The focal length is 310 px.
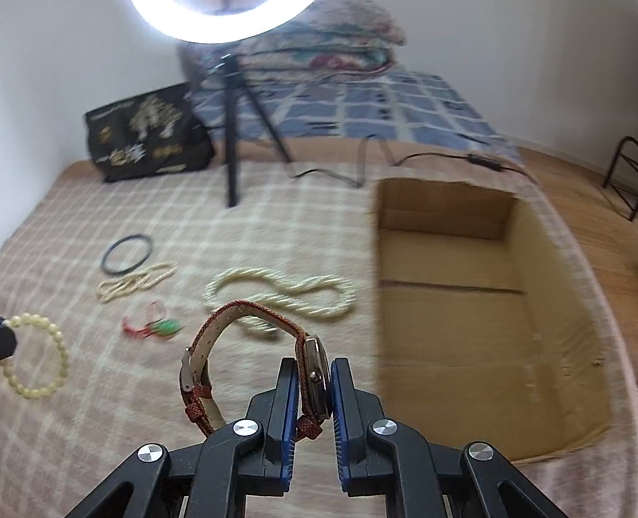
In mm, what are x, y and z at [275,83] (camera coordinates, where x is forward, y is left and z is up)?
(984, 152, 629)

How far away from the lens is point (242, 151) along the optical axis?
1.662ft

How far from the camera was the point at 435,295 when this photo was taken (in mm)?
263

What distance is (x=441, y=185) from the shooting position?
0.30 metres

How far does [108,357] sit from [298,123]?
595mm

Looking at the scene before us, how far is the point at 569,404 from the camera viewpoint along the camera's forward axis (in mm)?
162

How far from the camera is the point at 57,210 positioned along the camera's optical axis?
0.43 meters

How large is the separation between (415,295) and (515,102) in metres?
1.64

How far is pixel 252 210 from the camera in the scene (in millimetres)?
372

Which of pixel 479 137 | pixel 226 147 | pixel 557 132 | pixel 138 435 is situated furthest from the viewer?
pixel 557 132

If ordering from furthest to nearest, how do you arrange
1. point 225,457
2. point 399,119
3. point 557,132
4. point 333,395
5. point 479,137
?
point 557,132
point 399,119
point 479,137
point 333,395
point 225,457

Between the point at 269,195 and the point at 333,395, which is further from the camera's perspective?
the point at 269,195

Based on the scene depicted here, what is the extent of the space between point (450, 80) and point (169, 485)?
1715mm

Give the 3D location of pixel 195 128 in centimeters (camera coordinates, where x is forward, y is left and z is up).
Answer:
(42.7, 18.8, 20.5)

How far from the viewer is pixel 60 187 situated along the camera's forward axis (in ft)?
1.62

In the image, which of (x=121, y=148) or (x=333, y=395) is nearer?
(x=333, y=395)

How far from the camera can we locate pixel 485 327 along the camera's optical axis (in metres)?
0.24

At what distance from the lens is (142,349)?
0.23m

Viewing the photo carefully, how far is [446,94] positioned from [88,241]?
1.12 meters

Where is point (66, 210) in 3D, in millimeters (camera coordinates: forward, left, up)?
(423, 453, 100)

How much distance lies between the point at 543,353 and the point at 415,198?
196 mm

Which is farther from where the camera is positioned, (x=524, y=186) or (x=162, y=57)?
(x=162, y=57)

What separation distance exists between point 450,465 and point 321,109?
31.65 inches
